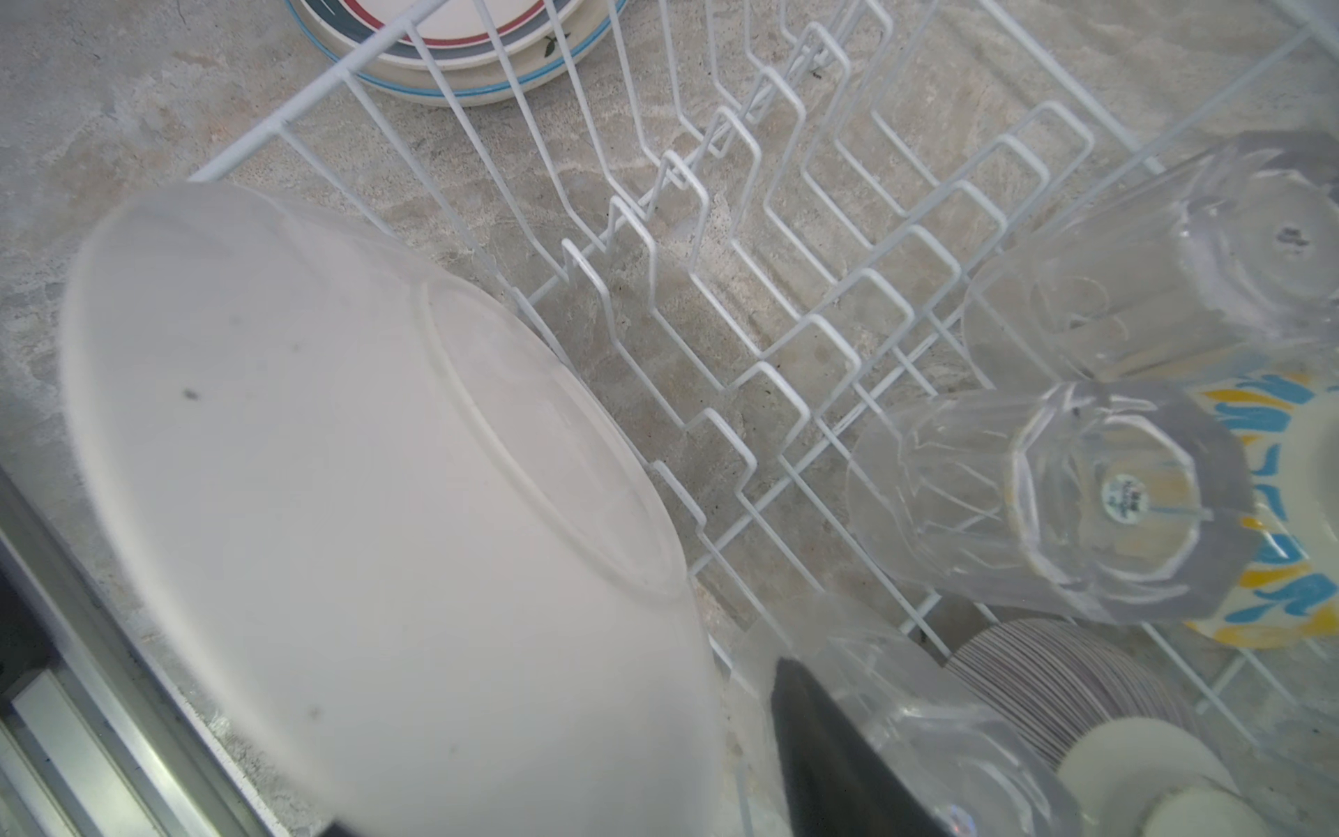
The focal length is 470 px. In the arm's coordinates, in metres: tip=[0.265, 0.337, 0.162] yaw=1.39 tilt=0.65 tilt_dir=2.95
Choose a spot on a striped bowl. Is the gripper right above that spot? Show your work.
Striped bowl: at (1050, 689)
Where the gripper would land: (626, 580)
Gap right in the image: about 0.160 m
Gap up in the image: about -0.030 m
Image right, in the arm's axes = (cos(yaw), sin(yaw)) = (cos(1.39), sin(1.39)) = (0.180, 0.984)
Image up, in the arm's axes = (-sin(yaw), cos(yaw)) = (-0.984, 0.180)
Move = gap right * image right + gap up * image up = 0.160 * (0.180, 0.984) + (-0.030) * (-0.984, 0.180) = (0.058, 0.152) m
Goal = tip + move = (0.265, 0.337) + (0.058, 0.152) = (0.323, 0.489) m
Length of the move = sqrt(0.058^2 + 0.152^2) = 0.163 m
Lined up (within 0.02 m)? 0.163 >= 0.02, so no
